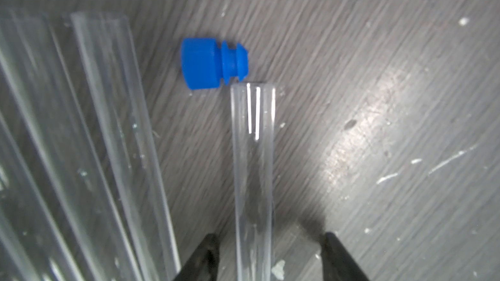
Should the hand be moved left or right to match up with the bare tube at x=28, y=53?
left

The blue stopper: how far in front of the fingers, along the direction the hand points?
0.007 m

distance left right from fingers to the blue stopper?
left: 0.017 m

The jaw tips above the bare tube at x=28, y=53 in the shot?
no

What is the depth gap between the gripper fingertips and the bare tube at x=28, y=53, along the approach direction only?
0.019 m

